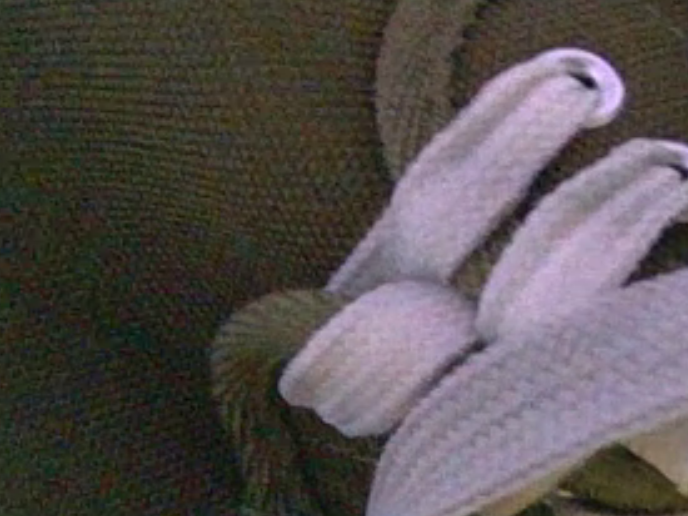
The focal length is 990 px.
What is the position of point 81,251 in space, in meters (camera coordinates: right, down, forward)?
(-0.023, -0.001, 0.092)

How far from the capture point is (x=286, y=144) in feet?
0.27

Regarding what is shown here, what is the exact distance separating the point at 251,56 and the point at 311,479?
0.04m

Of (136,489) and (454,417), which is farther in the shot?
(136,489)

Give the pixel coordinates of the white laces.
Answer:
[646,356]

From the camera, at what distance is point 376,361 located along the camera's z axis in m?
0.07

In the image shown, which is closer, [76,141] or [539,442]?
[539,442]

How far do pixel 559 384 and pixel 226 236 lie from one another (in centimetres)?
3.5

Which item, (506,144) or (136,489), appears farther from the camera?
(136,489)

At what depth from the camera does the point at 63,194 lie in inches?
3.59

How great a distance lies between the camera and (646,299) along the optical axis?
0.06m

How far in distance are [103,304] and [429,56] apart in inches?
1.46

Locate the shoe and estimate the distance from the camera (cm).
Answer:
(46,121), 9.0 cm

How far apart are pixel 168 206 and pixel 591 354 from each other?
41mm

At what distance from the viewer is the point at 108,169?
3.51 inches

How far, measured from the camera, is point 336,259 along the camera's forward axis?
0.08 m

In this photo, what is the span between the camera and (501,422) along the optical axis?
0.209 feet

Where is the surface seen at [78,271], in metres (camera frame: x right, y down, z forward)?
(-0.023, 0.001, 0.093)

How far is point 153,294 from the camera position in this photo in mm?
91
